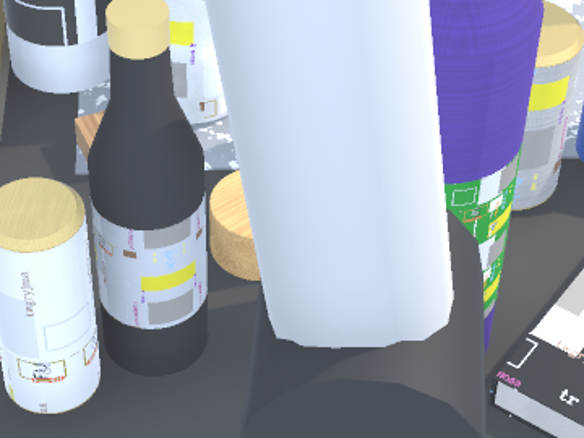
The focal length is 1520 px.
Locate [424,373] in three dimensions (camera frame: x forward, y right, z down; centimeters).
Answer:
(59.9, 5.2, 6.1)

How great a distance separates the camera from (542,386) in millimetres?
826

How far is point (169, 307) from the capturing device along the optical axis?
0.819 metres

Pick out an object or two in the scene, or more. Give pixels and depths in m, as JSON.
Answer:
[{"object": "can", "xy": [41, 294], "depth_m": 0.764}]

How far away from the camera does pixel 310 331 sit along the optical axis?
0.603 m

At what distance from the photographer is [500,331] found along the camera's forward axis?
0.886 m

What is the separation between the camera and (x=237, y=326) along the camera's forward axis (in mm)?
884

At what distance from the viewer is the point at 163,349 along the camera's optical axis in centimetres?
84.1

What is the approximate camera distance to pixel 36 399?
0.822m

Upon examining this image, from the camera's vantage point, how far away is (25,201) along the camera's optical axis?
2.497ft

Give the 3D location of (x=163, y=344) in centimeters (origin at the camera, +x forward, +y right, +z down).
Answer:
(83.8, -7.1, 6.9)
